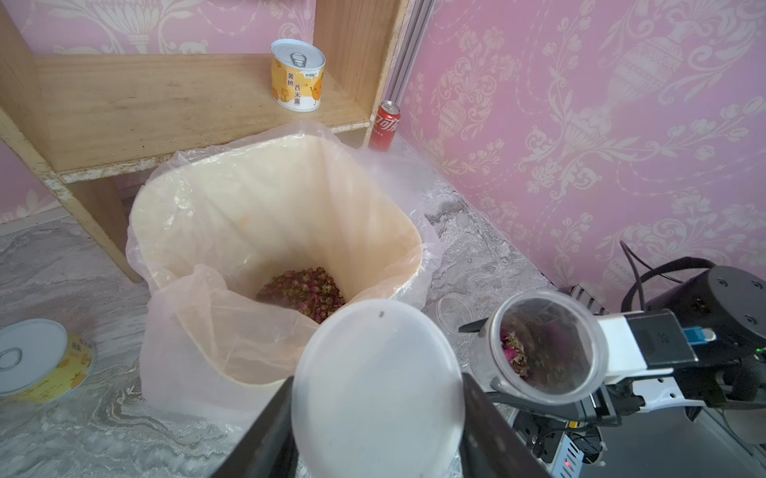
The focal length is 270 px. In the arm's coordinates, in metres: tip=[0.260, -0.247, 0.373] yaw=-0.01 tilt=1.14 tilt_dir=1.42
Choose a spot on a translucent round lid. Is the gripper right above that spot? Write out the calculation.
Translucent round lid: at (377, 388)
Going straight down, the gripper lands at: (380, 386)
Gap right in the picture ≈ -0.005 m
Gap up in the picture ≈ -0.003 m
Picture right, in the arm's axes = (cos(yaw), sin(yaw)) = (cos(-0.01), sin(-0.01)) = (1.000, -0.010)
Picture up, in the arm's axes = (-sin(yaw), cos(yaw)) = (0.010, 1.000)
Move = gap right · picture right + gap up · picture up = -0.005 · (1.000, -0.010) + (-0.003) · (0.010, 1.000) = (-0.005, -0.003) m
New position = tip + move = (0.260, -0.247) + (-0.005, -0.003) = (0.255, -0.250) m
Distance to move = √((-0.005)² + (-0.003)²) = 0.006 m
Lined up (within 0.02 m)? 0.006 < 0.02, so yes
